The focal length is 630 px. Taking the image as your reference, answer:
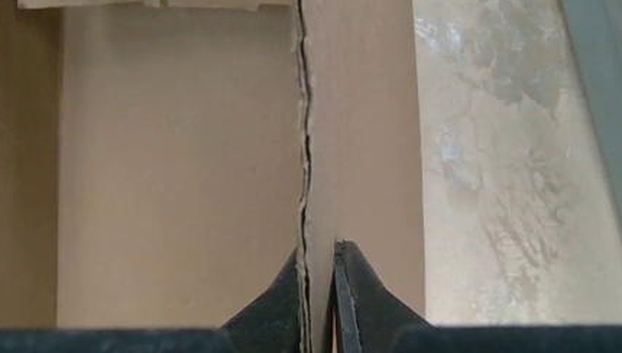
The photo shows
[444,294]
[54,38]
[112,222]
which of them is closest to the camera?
[54,38]

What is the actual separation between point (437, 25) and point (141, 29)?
192 millimetres

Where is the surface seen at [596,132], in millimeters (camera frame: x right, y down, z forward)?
(190, -29, 408)

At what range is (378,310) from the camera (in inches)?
3.74

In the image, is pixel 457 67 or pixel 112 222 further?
pixel 457 67

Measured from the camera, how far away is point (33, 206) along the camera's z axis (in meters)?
0.347

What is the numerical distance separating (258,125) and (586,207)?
225 millimetres

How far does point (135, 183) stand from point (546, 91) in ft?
0.889

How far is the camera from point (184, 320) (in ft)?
1.225

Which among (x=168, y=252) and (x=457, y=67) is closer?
(x=168, y=252)

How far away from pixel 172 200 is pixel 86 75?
85 mm

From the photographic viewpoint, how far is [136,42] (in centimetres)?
34.9

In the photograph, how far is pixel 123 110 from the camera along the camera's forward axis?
36.0 centimetres

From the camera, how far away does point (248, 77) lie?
13.91 inches

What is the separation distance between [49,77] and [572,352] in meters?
0.355

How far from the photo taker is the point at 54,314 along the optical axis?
370mm

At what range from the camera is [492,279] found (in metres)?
0.406

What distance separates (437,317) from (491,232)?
6.4cm

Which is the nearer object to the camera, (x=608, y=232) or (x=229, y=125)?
(x=229, y=125)

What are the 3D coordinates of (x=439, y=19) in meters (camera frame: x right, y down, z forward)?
(0.086, -0.106, 0.413)

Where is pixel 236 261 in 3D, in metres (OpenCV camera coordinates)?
(-0.043, 0.048, 0.372)

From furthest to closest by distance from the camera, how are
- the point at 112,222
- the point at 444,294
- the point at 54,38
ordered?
the point at 444,294 → the point at 112,222 → the point at 54,38

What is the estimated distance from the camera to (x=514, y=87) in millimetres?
414
